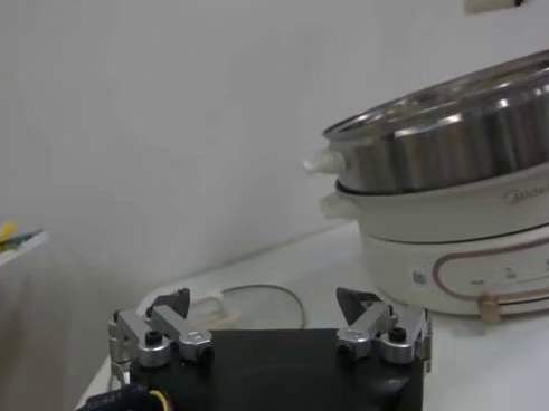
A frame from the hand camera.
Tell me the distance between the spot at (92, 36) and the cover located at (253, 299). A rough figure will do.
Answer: About 0.58 m.
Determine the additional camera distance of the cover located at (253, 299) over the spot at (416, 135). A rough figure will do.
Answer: Something like 0.25 m.
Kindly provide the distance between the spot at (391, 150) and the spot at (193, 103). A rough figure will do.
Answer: I'd say 0.47 m.
